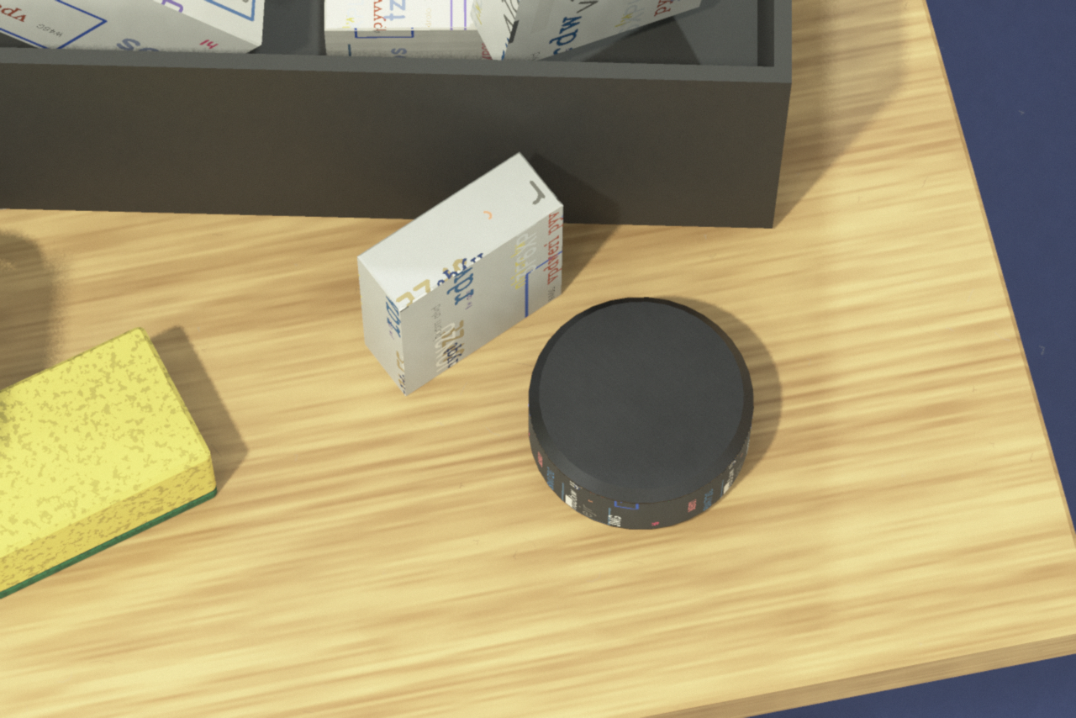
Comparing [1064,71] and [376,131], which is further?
[1064,71]

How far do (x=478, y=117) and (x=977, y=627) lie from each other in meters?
0.268

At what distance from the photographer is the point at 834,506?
1483mm

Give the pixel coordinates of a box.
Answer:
(461, 273)

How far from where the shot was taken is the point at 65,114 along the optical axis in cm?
145.8

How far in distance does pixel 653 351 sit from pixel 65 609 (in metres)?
0.242

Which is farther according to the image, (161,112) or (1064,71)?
(1064,71)

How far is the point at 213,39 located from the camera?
1.498 meters

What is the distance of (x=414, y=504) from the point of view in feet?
4.866

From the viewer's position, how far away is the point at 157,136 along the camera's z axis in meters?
1.472

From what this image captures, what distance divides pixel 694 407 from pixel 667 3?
173mm

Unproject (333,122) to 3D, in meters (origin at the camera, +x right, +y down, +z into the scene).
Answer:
(-0.077, -0.089, 1.457)

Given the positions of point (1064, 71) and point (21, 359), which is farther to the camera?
point (1064, 71)

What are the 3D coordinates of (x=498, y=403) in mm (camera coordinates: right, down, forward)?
(-15, 17, 1501)

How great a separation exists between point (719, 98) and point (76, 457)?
0.273 m

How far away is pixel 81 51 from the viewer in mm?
1424

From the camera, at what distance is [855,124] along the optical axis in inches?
61.07

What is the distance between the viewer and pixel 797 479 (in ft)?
4.881
